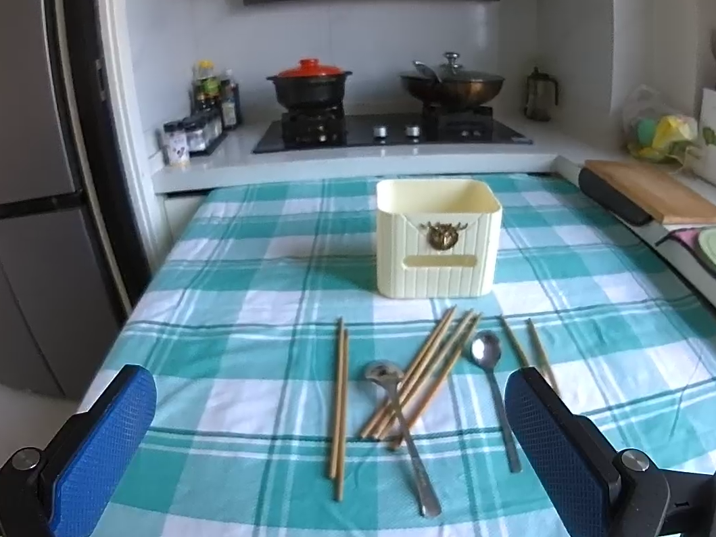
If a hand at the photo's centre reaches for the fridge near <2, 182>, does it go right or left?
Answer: left
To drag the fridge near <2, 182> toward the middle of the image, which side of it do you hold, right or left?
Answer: right
